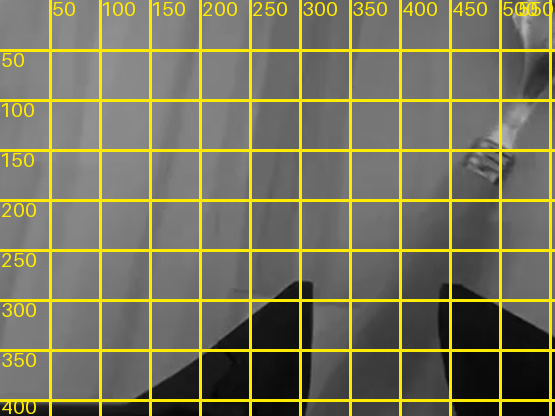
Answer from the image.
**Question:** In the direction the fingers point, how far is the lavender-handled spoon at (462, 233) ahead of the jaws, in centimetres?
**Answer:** 2.2 cm

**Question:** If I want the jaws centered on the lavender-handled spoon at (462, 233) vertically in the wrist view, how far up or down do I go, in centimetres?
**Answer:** 0.9 cm up

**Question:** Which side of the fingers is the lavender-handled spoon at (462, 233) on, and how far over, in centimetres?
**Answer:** 2.1 cm right

